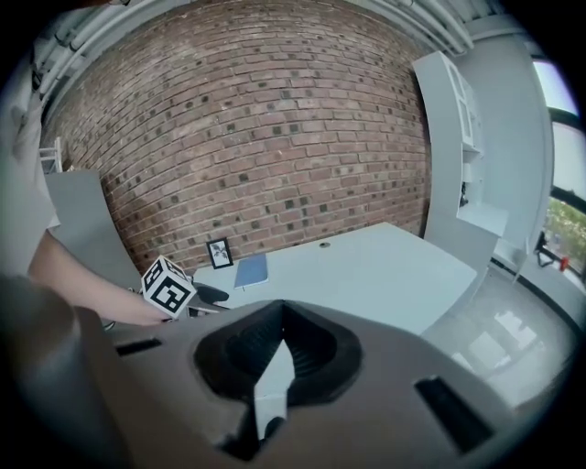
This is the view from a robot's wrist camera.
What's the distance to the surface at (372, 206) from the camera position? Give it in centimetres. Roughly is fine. In camera coordinates, the surface at (372, 206) has a depth of 78 centimetres.
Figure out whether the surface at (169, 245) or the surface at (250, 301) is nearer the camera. Of the surface at (250, 301) and the surface at (169, 245), the one in front from the camera's view is the surface at (250, 301).
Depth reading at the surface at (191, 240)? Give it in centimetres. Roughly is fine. In camera coordinates, the surface at (191, 240) has a depth of 65 centimetres.
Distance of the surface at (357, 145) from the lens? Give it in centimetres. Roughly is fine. The camera sees the surface at (357, 145) at a depth of 63 centimetres.
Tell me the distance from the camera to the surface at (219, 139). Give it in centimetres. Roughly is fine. The surface at (219, 139) appears at a camera distance of 51 centimetres.
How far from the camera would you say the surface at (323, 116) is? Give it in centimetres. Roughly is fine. The surface at (323, 116) is at a depth of 55 centimetres.
